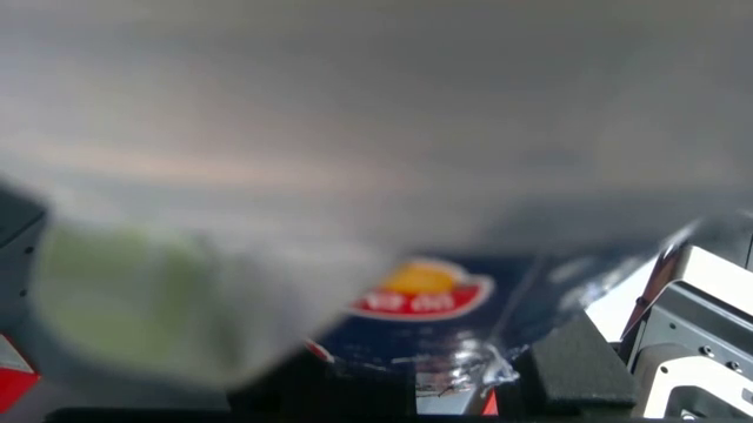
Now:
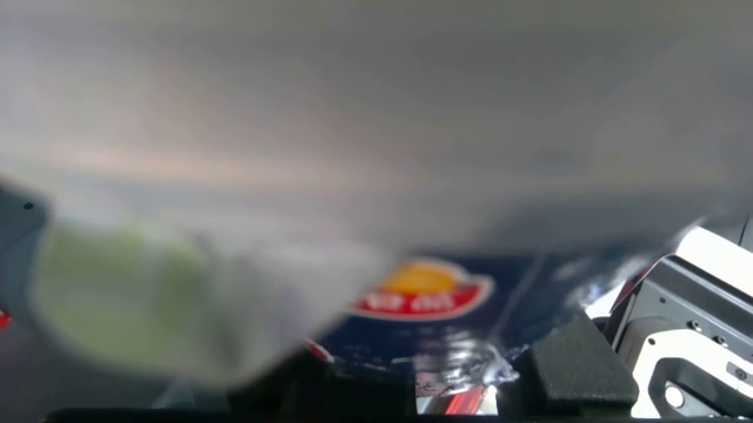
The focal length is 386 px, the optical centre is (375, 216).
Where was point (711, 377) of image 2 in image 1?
[727, 405]
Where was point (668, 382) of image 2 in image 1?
[684, 411]
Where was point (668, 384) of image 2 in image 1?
[684, 413]
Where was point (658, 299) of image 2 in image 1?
[668, 325]
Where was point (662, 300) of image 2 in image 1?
[673, 326]
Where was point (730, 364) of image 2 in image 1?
[745, 391]
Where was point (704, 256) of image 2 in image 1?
[711, 281]
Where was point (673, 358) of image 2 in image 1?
[687, 387]
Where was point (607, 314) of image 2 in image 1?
[619, 340]
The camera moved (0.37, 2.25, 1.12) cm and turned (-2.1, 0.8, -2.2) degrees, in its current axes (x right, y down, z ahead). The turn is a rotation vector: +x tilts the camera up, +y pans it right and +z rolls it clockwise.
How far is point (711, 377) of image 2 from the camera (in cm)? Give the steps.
Same point in image 1: (727, 405)
Lens distortion: small
Corrected for the turn = (727, 405) rotated by (2.1, -0.8, 2.2) degrees = (704, 398)
Shift in y = 398 - 377 = 21 px
Pixels from centre = 398 - 216 = 182 px
Depth = (focal length * move down - pixels from centre * move ahead) / shift = (386 * 2.25 - 182 * 1.12) / 21 = (868.5 - 203.84) / 21 = 664.66 / 21 = 31.7 cm
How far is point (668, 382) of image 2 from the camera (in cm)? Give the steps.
Same point in image 1: (684, 411)
Lens distortion: small
Corrected for the turn = (684, 411) rotated by (2.1, -0.8, 2.2) degrees = (663, 403)
Shift in y = 403 - 382 = 21 px
Pixels from centre = 403 - 216 = 187 px
Depth = (focal length * move down - pixels from centre * move ahead) / shift = (386 * 2.25 - 187 * 1.12) / 21 = (868.5 - 209.44) / 21 = 659.06 / 21 = 31.4 cm
